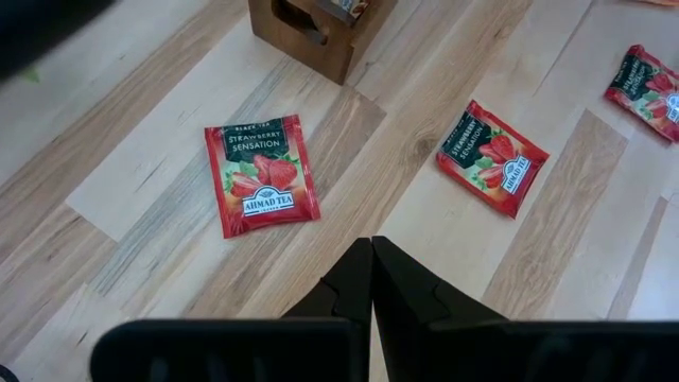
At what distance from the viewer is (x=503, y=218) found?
255mm

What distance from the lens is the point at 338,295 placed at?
6.8cm

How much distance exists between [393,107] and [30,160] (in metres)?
0.244

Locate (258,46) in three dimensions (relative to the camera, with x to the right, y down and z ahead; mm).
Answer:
(-61, -109, 253)

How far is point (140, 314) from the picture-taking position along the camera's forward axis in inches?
8.20

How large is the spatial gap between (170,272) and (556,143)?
0.301 meters

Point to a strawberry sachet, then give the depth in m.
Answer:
(261, 174), 0.229 m

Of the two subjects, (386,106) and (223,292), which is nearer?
(223,292)

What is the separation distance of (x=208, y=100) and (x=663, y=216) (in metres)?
0.367

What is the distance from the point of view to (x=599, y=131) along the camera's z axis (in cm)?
28.3

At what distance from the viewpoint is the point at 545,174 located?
0.879 ft

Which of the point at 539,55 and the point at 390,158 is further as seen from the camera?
the point at 539,55

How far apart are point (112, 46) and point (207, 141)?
9.7cm

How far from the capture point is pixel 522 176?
0.858 feet

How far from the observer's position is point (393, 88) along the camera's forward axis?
0.262 meters

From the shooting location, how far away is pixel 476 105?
26.9 cm

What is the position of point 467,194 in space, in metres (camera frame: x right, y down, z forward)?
(0.093, 0.000, 0.255)

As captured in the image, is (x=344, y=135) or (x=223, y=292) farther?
(x=344, y=135)
